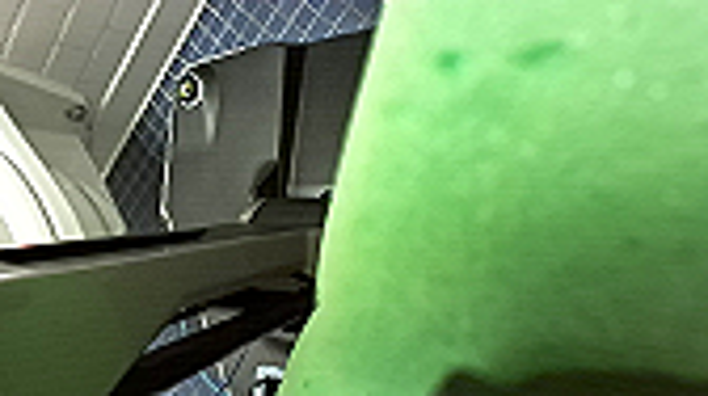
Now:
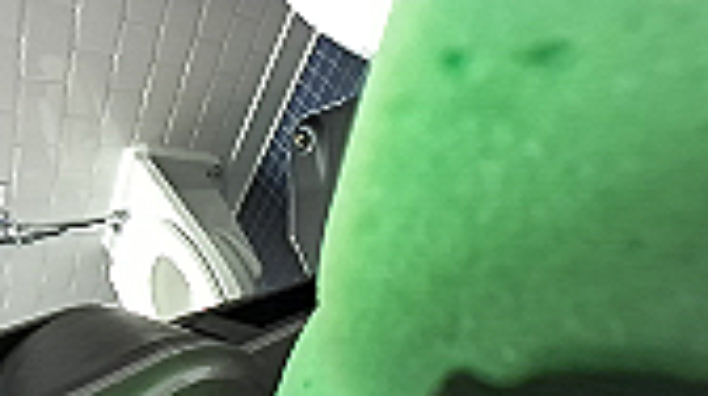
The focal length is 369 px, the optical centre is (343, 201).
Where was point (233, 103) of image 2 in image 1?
[110, 27]
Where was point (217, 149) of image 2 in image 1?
[82, 85]
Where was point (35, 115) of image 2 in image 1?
out of view
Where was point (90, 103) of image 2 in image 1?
out of view
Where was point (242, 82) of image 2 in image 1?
[121, 2]
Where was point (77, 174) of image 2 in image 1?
out of view
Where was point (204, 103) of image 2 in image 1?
[66, 17]
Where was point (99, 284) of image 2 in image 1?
out of view
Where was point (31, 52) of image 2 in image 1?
out of view
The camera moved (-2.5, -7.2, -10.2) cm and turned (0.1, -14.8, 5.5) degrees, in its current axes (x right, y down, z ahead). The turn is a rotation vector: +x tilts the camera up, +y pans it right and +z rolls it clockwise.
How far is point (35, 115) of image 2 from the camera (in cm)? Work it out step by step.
Same point in image 1: out of view, so can't triangulate
Depth by eye ≈ 77.8 cm
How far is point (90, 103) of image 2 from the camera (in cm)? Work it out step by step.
Same point in image 1: out of view, so can't triangulate
Depth by eye ≈ 83.0 cm
